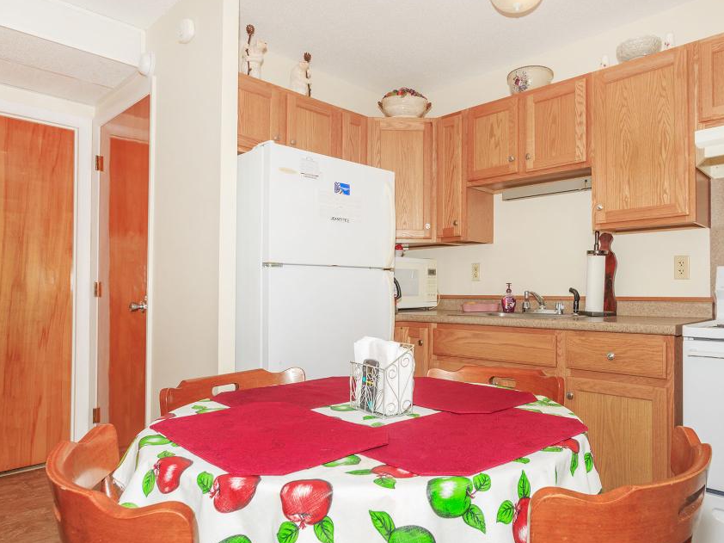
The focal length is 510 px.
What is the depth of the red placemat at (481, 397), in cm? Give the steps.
Edge pixels: (414, 383), (535, 400)
Actual size ≈ 30.9 cm
Size in the image = sqrt((535 - 414)^2 + (400 - 383)^2) = 122 px
Depth = focal length * actual size / size in the image = 510 * 30.9 / 122 = 129.2 cm
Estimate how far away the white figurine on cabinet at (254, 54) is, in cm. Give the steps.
Edge pixels: (254, 26), (246, 75)
Actual size ≈ 27.3 cm
Size in the image = sqrt((254 - 246)^2 + (75 - 26)^2) = 50 px
Depth = focal length * actual size / size in the image = 510 * 27.3 / 50 = 278.5 cm
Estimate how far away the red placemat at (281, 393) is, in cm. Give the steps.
Edge pixels: (214, 400), (349, 381)
Actual size ≈ 35.4 cm
Size in the image = sqrt((349 - 214)^2 + (400 - 381)^2) = 136 px
Depth = focal length * actual size / size in the image = 510 * 35.4 / 136 = 132.8 cm
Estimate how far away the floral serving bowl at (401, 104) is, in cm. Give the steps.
Edge pixels: (377, 104), (431, 104)
Actual size ≈ 36.0 cm
Size in the image = 431 - 377 = 54 px
Depth = focal length * actual size / size in the image = 510 * 36.0 / 54 = 340.0 cm
